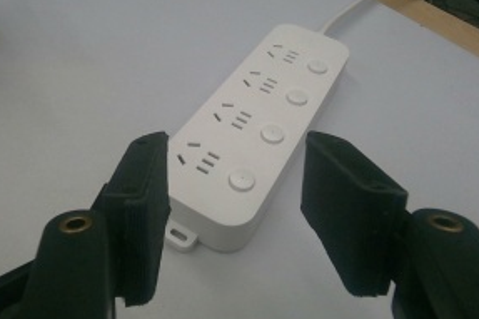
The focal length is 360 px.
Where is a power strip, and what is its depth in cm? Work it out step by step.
Position in the image: (232, 147)
Edges: (197, 112), (288, 161)
Span in pixels = √((288 - 197)² + (161 - 112)²) = 103 px
Real span ≈ 6.6 cm
Depth = focal length · real span / span in pixels = 360 · 6.6 / 103 = 23.1 cm
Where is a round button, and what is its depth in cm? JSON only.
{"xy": [242, 179], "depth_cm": 20.4}
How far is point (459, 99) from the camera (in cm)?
31.5
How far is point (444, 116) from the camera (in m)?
0.300
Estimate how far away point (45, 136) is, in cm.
25.8
